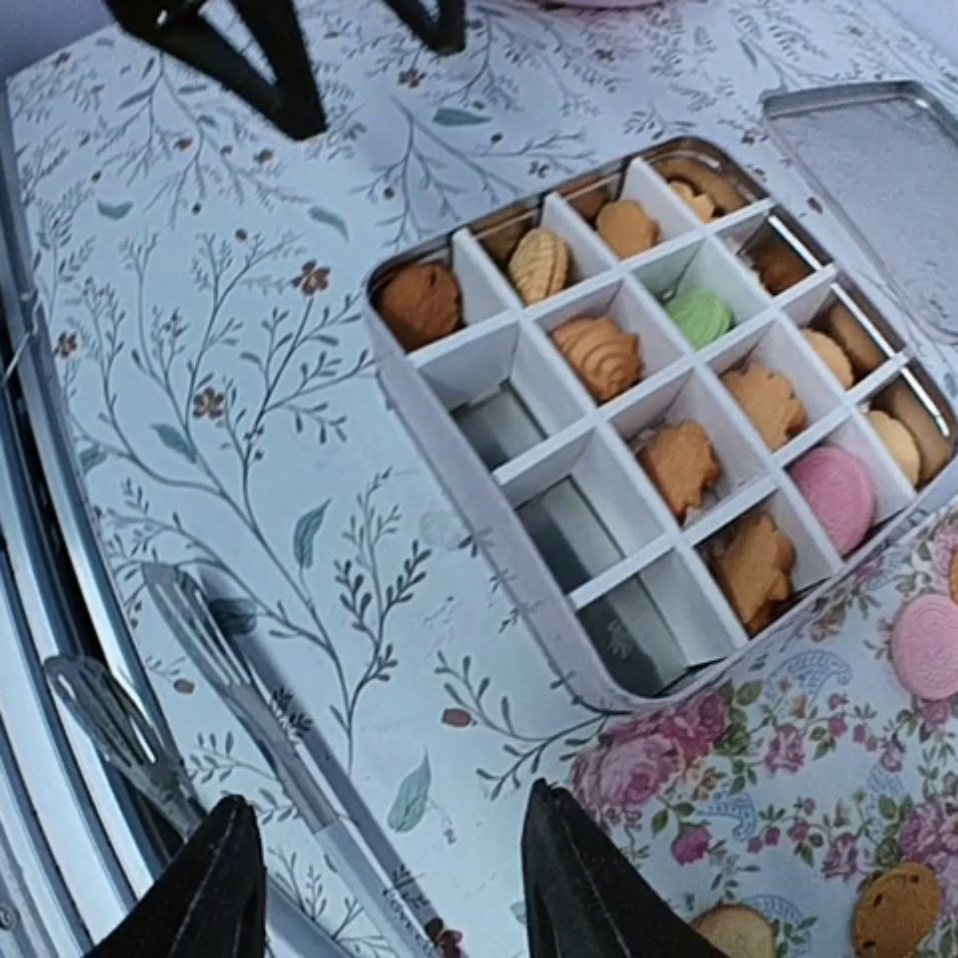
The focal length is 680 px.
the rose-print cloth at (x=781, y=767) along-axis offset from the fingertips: 7.8 centimeters
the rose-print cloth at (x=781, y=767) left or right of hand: right
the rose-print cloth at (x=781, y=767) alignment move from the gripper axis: right by 14.7 centimeters; down by 9.9 centimeters
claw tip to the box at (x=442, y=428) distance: 14.4 centimeters
